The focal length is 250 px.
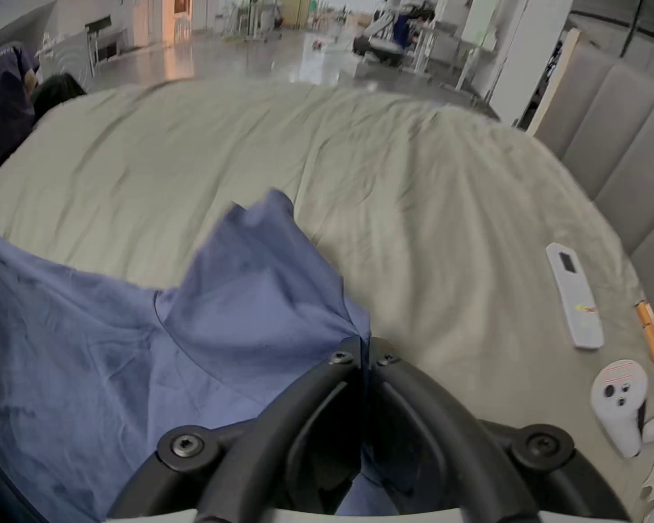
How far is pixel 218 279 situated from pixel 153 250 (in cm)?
9.7

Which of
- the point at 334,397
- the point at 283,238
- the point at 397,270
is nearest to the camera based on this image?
the point at 334,397

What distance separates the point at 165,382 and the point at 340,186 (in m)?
0.245

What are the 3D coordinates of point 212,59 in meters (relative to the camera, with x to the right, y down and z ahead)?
(-1.645, -2.560, 2.440)

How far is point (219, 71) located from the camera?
2.106 m

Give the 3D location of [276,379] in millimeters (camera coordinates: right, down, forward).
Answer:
(-32, 72, 145)

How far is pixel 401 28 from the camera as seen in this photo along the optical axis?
8.013ft

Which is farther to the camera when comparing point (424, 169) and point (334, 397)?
point (424, 169)

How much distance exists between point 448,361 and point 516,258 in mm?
156

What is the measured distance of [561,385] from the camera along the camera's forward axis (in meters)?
0.149

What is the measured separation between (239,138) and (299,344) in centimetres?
29.6

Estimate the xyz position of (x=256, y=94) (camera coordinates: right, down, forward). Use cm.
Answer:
(-15.1, -31.9, 41.6)

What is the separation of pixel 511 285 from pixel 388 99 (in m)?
0.461

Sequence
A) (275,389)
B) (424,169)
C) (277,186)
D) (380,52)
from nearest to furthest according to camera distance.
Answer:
(275,389)
(277,186)
(424,169)
(380,52)

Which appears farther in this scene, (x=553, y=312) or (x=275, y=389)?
(x=553, y=312)

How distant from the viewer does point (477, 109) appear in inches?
81.57

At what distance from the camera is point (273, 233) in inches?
6.89

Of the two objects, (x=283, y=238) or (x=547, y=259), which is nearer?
(x=283, y=238)

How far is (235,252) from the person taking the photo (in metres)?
0.174

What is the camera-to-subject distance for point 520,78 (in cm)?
143.9

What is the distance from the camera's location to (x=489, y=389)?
0.156 m

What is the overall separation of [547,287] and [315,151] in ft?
1.084

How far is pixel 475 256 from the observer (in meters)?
0.229
